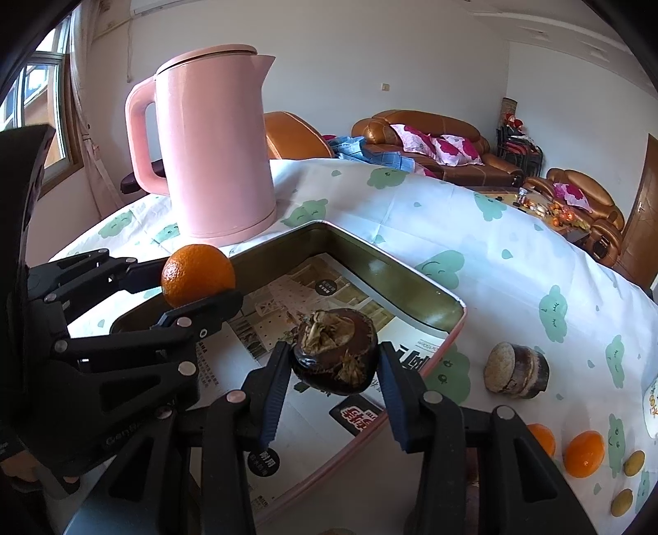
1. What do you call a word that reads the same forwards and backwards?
A word that reads the same both ways is called a palindrome.
2. What is the distance between the camera and the spot at pixel <217, 203>? In centimeters, please.
24.9
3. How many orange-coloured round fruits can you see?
Three orange fruits
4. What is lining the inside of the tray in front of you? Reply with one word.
Newspaper
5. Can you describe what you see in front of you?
My black gripper is at a dark, round, shiny item above a newspaper-lined tray on a patterned tablecloth, with a pink kettle, orange fruits and brown sofas around.
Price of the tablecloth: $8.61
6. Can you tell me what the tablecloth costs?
$8.61
